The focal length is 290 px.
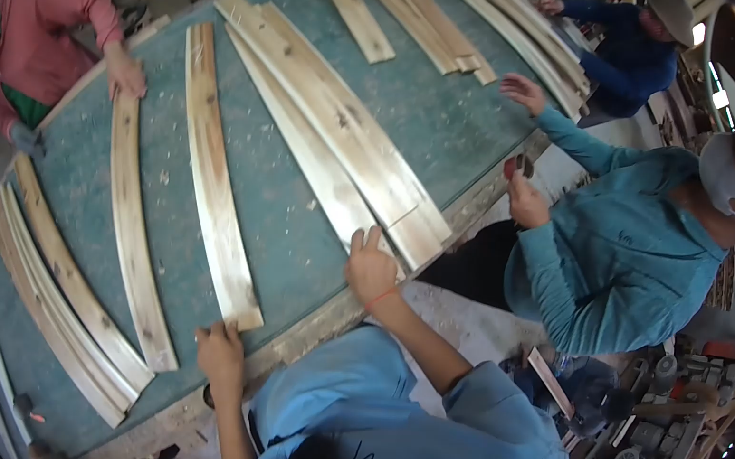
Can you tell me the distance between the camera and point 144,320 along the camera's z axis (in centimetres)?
42.4

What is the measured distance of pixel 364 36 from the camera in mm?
600

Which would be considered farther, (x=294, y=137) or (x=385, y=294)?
(x=294, y=137)

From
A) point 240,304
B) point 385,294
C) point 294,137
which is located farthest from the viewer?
point 294,137

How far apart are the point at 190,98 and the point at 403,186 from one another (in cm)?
48.2

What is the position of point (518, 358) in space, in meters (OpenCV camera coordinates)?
(0.991, 0.823, 1.588)

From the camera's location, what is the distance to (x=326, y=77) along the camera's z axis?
53.8 centimetres

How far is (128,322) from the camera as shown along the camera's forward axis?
1.447ft

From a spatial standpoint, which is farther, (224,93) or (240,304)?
(224,93)

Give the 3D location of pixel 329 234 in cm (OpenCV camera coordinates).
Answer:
(-7.0, 0.9, 54.3)

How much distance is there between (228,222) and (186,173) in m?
0.156

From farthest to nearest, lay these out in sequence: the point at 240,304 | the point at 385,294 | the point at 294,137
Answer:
the point at 294,137, the point at 240,304, the point at 385,294

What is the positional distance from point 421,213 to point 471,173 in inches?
7.22

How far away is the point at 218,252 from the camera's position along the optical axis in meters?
0.474

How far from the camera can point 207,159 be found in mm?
490

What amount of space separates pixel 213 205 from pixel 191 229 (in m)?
0.078

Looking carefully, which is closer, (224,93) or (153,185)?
(153,185)

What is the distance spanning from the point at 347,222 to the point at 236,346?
0.282 metres

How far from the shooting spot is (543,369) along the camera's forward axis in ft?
3.881

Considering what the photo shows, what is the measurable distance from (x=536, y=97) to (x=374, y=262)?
51.3cm

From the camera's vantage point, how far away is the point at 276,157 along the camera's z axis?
0.548 meters

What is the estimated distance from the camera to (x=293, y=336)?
0.494 m

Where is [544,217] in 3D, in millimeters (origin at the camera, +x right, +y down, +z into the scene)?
(329, -22, 474)
